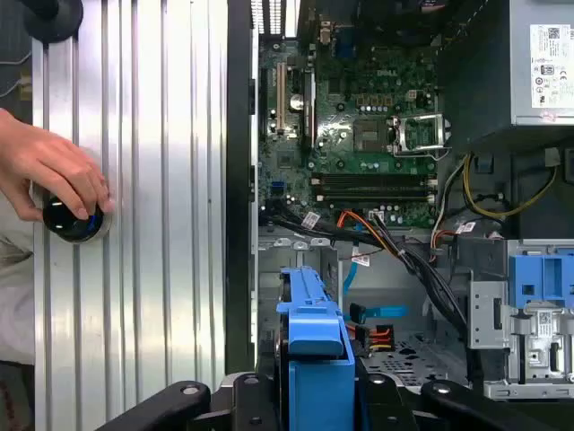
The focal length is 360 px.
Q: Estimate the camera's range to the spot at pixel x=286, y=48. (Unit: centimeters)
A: 47.2cm.
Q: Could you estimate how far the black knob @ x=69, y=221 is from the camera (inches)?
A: 17.0in.
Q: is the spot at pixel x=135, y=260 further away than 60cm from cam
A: No.
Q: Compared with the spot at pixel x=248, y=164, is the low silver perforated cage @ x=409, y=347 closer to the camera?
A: No.
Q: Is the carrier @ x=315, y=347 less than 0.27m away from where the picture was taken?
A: Yes.
